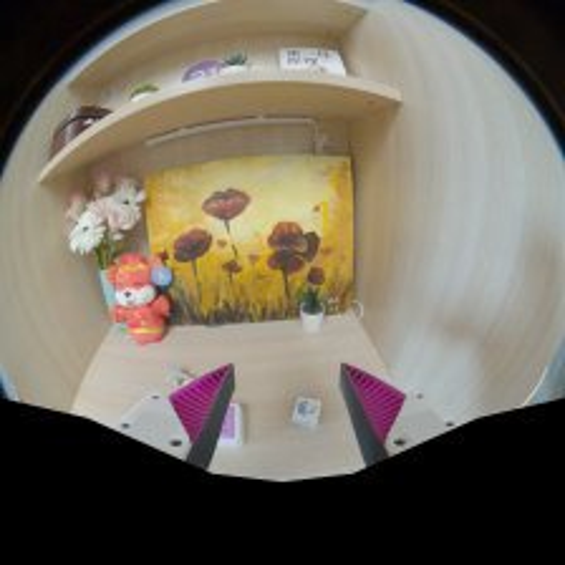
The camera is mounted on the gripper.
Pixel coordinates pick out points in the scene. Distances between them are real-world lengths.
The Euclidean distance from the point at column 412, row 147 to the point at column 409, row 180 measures 2 inches.
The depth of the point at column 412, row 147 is 10 inches.
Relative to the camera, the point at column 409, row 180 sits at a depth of 11 inches.
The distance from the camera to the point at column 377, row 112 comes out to 12 inches.
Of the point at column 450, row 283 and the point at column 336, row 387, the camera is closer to the point at column 450, row 283.
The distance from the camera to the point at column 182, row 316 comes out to 21 inches.
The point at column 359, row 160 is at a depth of 17 inches.
